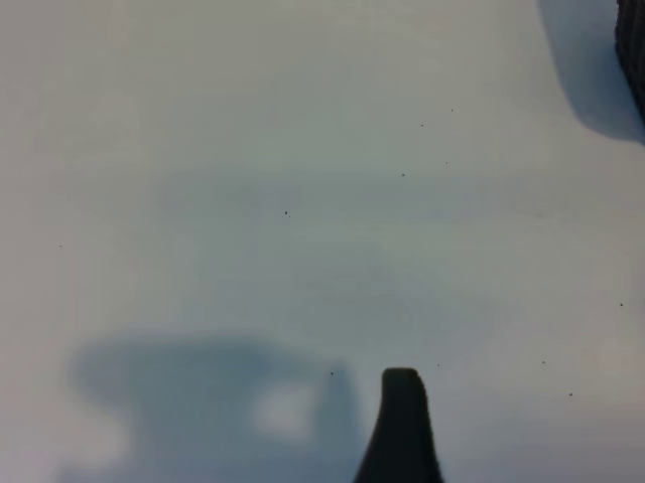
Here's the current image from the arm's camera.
Depth estimate for the spot at (511, 91), please. Tell me briefly.
=> Roughly 405 millimetres.
What's the depth to the spot at (409, 246)? Tell me briefly.
=> Roughly 336 millimetres.
Hey, which is nearer the camera, the spot at (99, 59) or the spot at (191, 465)? Answer in a sentence.
=> The spot at (191, 465) sits closer.
Compute the depth of the spot at (65, 94) in camera coordinates. Tell me briefly.
=> Maybe 395 millimetres.
How much farther than the spot at (155, 221) is the spot at (334, 100) from the camera? Tell me briefly.
=> 56 millimetres.
What's the 3D distance the spot at (155, 221) to the spot at (65, 94)? Tell me briefly.
=> About 140 millimetres.
